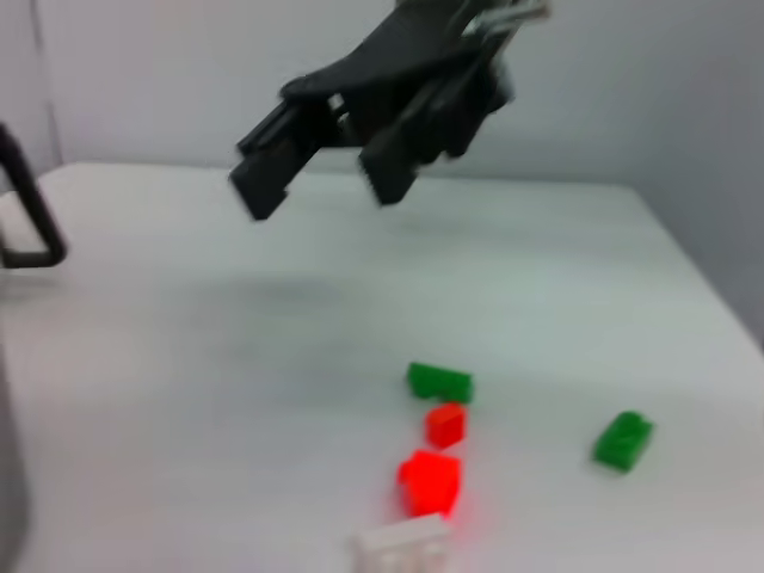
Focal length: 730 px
[request] Is this statement false or true: the green block at pixel <618, 448> is not to the left of the red block at pixel <431, 476>?
[reply] True.
[request] Sorting the green block at pixel <618, 448> and the red block at pixel <431, 476> by pixel x in descending order, which comes first, the green block at pixel <618, 448> or the red block at pixel <431, 476>?
[reply] The green block.
